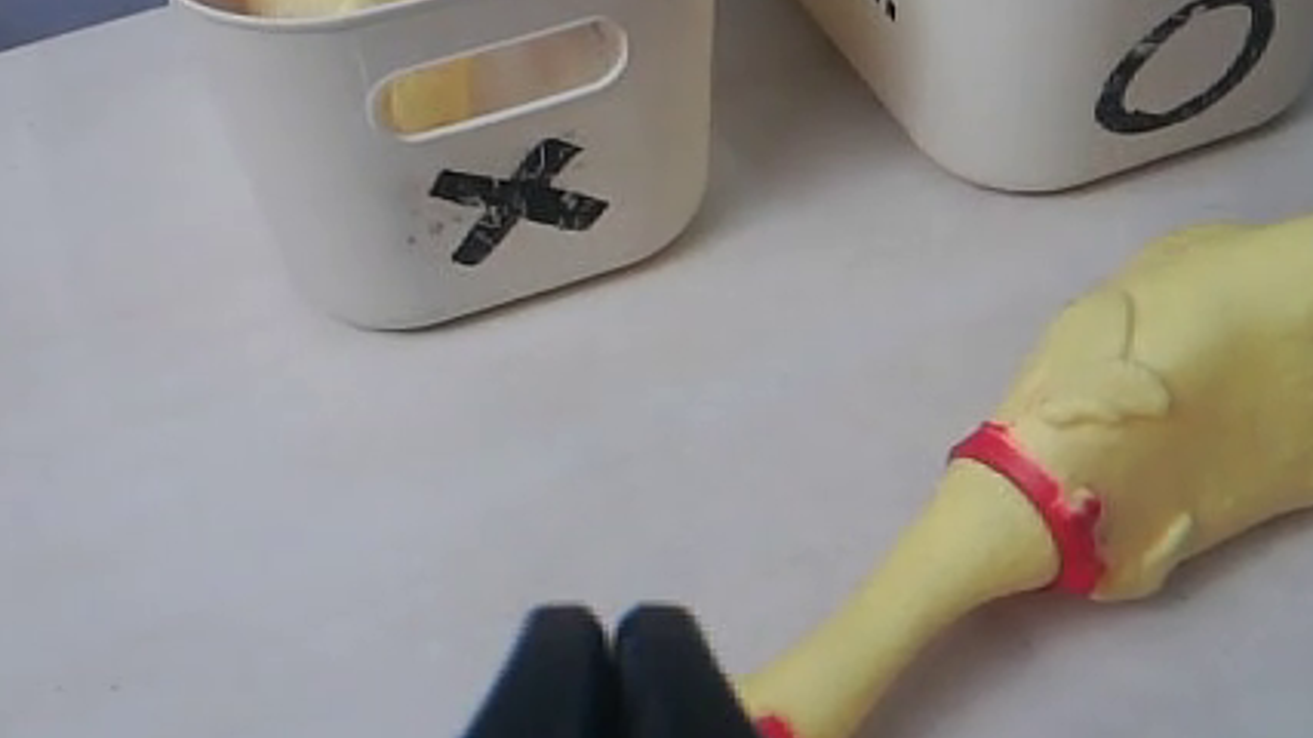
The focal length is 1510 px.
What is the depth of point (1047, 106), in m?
0.510
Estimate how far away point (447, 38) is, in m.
0.427
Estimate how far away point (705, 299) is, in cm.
52.7
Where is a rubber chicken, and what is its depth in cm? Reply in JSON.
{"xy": [1213, 395], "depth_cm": 39.4}
